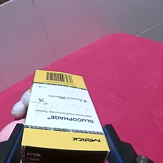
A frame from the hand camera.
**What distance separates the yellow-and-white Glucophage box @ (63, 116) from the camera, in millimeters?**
about 116 mm

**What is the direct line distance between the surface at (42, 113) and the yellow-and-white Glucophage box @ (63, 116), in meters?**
about 0.015 m

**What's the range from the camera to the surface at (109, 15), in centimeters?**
about 57.8 cm

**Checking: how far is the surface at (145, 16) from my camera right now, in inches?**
about 26.2 in

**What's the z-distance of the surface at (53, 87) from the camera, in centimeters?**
about 15.5 cm

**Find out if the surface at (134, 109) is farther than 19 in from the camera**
no

